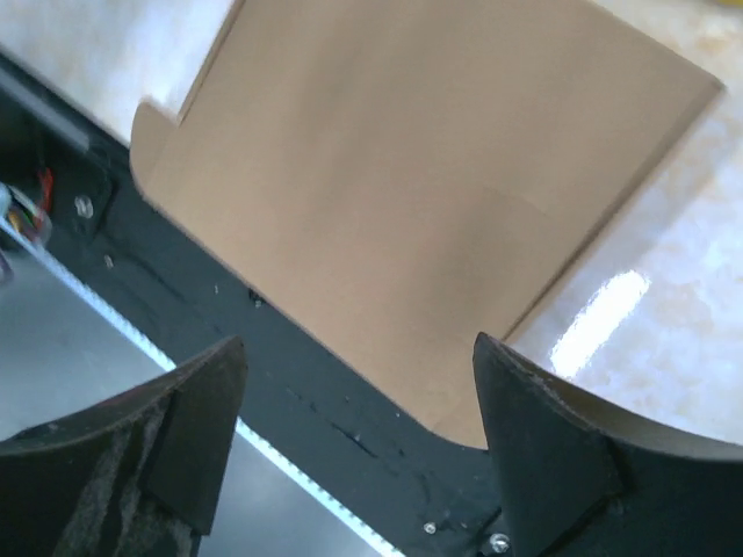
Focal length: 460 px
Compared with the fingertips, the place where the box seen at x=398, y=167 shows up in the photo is higher.
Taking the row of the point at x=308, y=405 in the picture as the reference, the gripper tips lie above it.
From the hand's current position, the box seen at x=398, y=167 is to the right.
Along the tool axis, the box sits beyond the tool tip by 141 mm.
